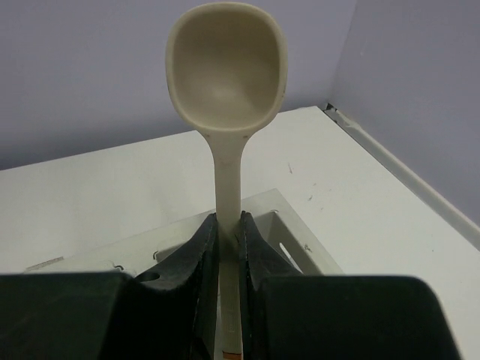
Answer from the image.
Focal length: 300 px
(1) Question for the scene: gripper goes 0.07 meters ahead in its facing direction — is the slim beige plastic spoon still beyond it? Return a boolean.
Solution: False
